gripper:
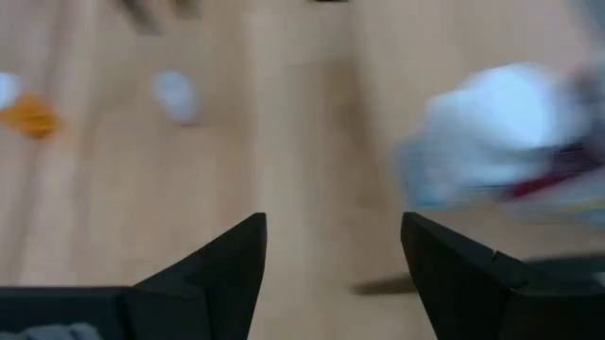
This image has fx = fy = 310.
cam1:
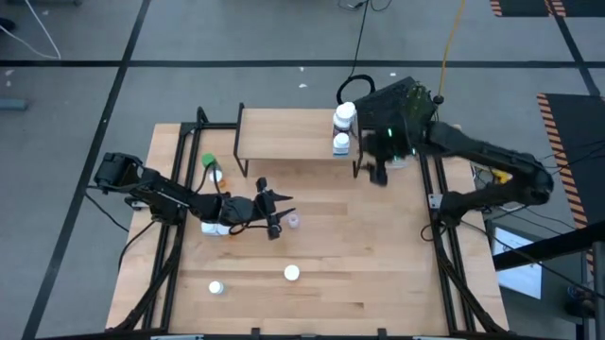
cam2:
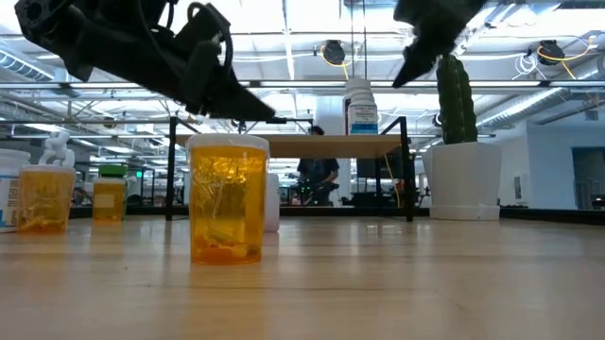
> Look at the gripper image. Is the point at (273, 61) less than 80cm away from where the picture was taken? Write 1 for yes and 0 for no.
1
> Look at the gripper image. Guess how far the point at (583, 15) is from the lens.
46.5cm
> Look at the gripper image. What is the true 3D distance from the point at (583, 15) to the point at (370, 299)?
53.7cm
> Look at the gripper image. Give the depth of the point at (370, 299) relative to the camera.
30.6cm
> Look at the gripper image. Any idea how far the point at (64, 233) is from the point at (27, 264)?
4.0cm
